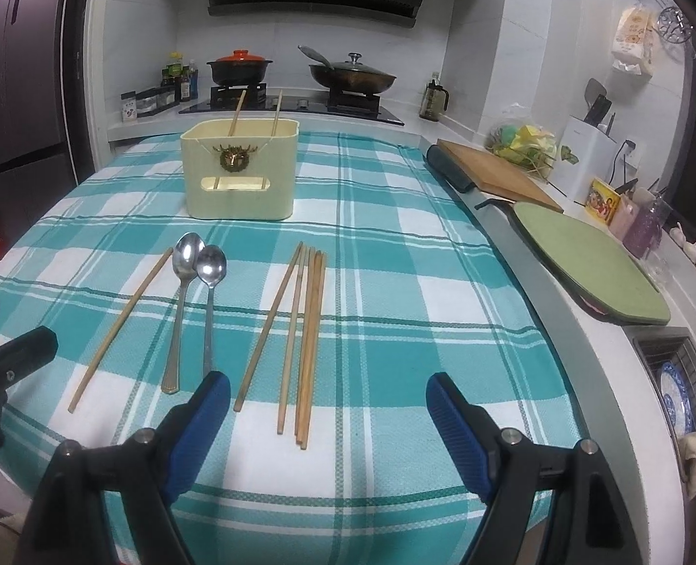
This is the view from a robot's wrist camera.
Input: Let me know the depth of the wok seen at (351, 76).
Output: 32.3 inches
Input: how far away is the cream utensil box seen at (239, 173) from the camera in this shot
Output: 13.9 inches
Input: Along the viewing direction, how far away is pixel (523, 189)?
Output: 19.9 inches
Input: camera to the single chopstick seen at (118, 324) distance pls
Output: 9.0 inches
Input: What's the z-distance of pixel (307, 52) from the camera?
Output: 25.6 inches
